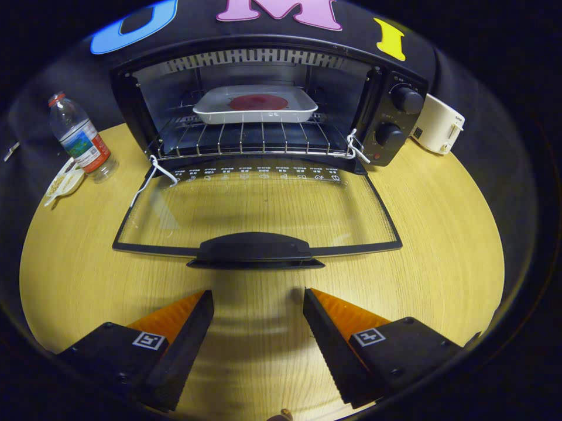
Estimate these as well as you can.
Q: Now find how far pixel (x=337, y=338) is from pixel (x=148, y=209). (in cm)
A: around 21.7 centimeters
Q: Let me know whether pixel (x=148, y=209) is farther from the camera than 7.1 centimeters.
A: yes
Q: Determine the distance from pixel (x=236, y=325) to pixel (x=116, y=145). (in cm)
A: around 42.0 centimeters
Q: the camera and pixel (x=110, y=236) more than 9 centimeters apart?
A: yes
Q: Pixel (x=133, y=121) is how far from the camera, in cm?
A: around 13.4 centimeters
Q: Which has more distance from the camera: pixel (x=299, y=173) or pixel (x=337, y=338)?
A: pixel (x=299, y=173)
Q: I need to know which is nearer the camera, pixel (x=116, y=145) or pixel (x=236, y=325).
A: pixel (x=236, y=325)
